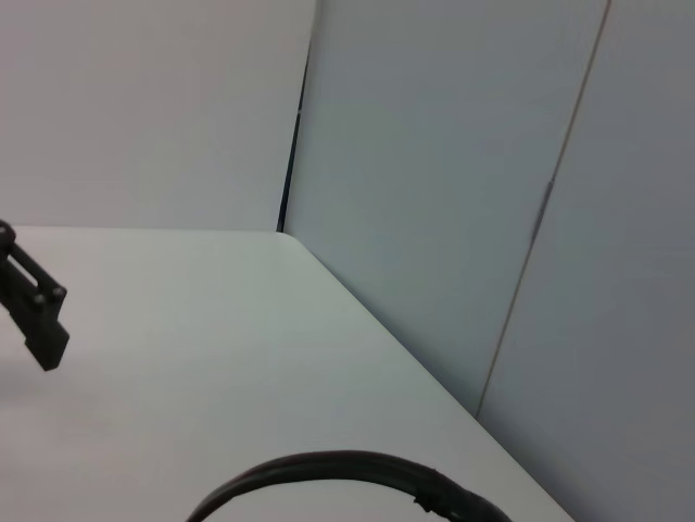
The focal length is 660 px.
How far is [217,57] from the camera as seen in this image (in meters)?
0.719

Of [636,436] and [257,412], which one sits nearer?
[636,436]

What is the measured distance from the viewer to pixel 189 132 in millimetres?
743

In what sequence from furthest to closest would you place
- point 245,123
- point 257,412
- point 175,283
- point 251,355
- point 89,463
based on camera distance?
1. point 245,123
2. point 175,283
3. point 251,355
4. point 257,412
5. point 89,463

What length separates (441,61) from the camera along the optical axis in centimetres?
58.7

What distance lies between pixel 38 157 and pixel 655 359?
1.975 feet

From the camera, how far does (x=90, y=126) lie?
0.691 m

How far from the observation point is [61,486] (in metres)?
0.385

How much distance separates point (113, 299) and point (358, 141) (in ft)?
0.969

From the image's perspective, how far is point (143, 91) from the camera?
2.296ft

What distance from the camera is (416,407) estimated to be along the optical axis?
21.47 inches

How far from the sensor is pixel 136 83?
2.272 ft

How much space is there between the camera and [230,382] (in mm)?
520

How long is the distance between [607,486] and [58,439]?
36.5 cm

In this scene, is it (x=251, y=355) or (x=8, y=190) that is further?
(x=8, y=190)

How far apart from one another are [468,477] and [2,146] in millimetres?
543

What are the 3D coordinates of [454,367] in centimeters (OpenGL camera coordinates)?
(8.9, -9.4, -58.9)

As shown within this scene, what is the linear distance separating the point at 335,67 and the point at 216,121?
0.147 m

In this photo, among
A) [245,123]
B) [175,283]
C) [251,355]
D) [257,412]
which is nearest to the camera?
[257,412]

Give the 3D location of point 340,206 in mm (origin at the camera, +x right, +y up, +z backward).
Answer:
(-16, 64, -745)

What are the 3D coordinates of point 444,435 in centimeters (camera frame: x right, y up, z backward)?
(7.0, -13.6, -51.8)

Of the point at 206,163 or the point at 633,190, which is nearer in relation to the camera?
the point at 633,190
